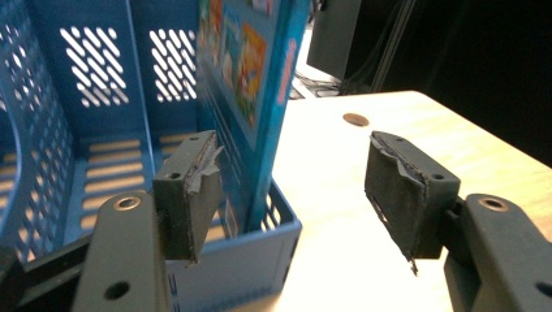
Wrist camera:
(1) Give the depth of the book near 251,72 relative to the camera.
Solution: Approx. 15.6cm
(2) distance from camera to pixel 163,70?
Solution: Approx. 34.1cm
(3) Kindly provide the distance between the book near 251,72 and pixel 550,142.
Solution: Approx. 138.6cm
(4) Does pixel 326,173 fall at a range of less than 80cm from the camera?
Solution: Yes
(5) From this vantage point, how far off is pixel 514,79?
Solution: Approx. 112.4cm
